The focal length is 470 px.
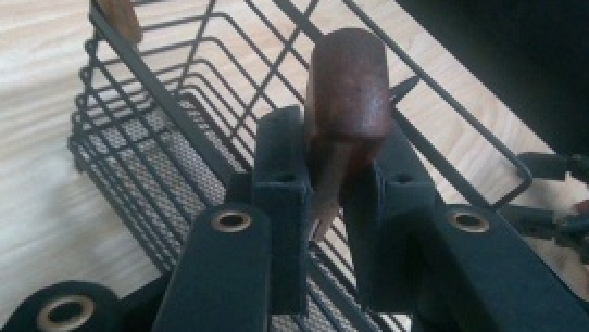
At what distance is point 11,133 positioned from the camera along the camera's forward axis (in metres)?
0.25

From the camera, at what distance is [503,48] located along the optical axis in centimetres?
120.8

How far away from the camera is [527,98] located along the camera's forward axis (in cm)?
121.4

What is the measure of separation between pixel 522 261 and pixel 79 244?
0.732 ft

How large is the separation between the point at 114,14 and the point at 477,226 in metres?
0.14

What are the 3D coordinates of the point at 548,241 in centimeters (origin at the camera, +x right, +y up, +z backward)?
(21.0, -6.2, -40.2)

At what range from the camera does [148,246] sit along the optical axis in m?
0.25

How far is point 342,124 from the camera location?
0.08 meters

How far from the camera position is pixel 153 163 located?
0.28 meters

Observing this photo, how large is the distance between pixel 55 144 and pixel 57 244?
0.06 metres

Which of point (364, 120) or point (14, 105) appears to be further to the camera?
point (14, 105)

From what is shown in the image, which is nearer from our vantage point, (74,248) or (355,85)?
(355,85)

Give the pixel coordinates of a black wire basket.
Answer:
(177, 105)

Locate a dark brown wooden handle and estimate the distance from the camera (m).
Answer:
(346, 90), 0.079 m

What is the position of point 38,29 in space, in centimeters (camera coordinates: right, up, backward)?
(-16.8, 9.0, -29.7)

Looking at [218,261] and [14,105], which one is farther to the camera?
[14,105]

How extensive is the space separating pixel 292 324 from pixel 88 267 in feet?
0.36

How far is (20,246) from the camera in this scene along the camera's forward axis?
0.23m

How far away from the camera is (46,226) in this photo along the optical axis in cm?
23.5
